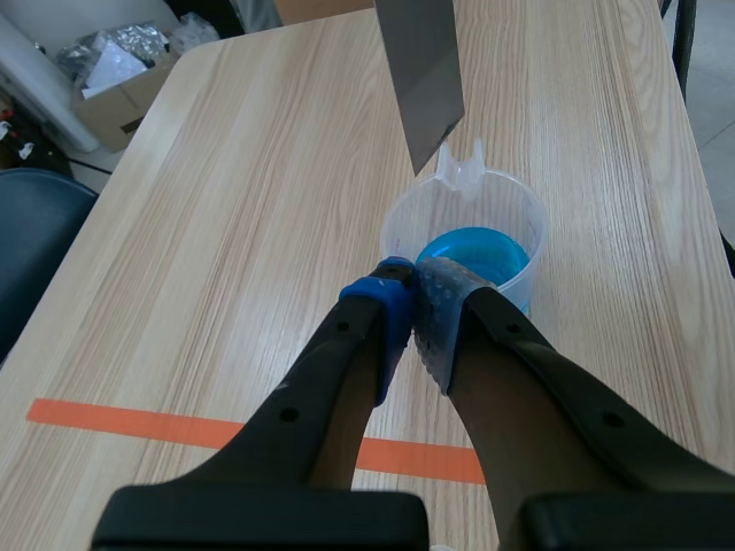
From the viewpoint of this photo, pixel x=102, y=496 is 326 mm away.
From the lens, pixel x=231, y=332 is about 371 mm away.
Between pixel x=389, y=319 and pixel x=512, y=140, the one that comes first in depth is pixel x=389, y=319.
